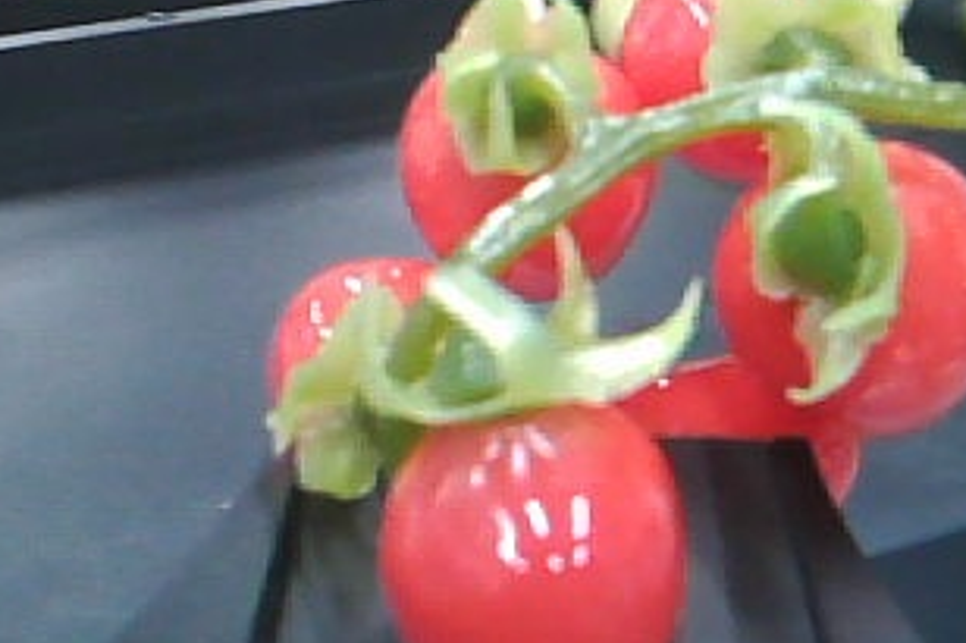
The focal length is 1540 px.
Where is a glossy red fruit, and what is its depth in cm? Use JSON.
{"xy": [534, 528], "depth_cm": 8.8}
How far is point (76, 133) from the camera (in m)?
1.168
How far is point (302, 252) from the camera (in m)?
0.998
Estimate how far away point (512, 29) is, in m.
0.133
